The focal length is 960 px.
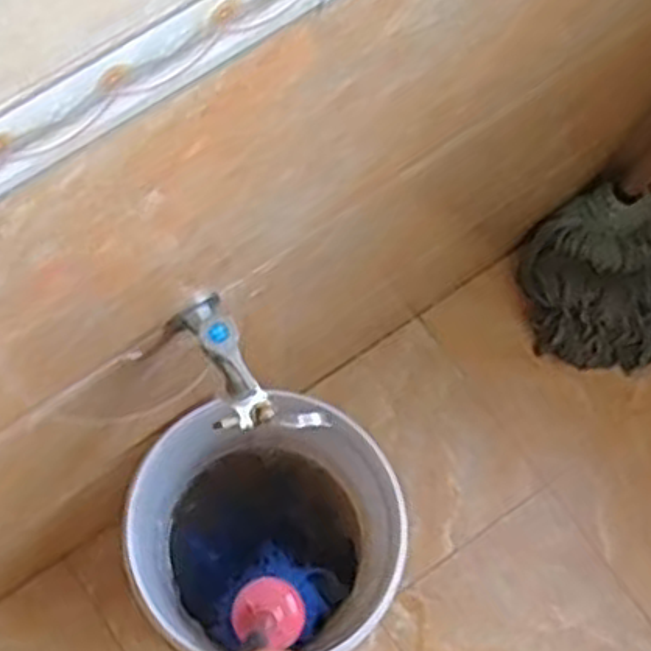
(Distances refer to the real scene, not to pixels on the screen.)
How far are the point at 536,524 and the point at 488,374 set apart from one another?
21.8 cm

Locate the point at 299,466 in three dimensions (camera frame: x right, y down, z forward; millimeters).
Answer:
(-33, 179, 1210)

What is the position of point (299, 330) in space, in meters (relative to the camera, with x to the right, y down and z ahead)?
(-0.030, 0.007, 1.125)

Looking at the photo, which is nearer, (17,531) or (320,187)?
(320,187)

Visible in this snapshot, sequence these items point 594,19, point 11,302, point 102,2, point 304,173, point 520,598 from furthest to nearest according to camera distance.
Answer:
point 520,598 → point 594,19 → point 304,173 → point 11,302 → point 102,2

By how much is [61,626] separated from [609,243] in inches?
34.61

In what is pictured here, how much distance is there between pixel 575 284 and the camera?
1.277 meters

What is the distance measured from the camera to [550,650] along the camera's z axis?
126.3 cm

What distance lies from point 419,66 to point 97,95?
0.909ft

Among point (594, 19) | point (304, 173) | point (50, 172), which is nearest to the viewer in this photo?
point (50, 172)

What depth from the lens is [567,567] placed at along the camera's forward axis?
4.267 ft

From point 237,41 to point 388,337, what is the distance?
90.7cm

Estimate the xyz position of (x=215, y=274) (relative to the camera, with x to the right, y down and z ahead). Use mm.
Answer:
(-85, -39, 738)

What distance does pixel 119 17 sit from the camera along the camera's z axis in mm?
400

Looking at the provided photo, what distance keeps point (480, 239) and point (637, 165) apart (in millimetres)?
226

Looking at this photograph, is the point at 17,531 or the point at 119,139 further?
the point at 17,531

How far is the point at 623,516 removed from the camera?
131.6 cm

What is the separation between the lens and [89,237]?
550 millimetres

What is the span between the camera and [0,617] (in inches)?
46.97

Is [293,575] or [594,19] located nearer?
[594,19]

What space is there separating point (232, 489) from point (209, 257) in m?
0.561

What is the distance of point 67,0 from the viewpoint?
0.373 meters

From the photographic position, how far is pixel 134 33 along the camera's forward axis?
0.417 meters
